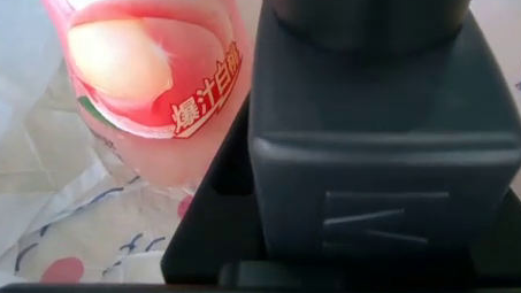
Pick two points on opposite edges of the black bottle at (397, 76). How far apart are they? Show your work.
Actual size ≈ 3.9 cm
Edges: (254, 76), (503, 76)
Size in pixels = 503 - 254 = 249 px
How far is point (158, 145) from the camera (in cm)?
12.4
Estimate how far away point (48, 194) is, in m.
0.142
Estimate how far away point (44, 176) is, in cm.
14.5
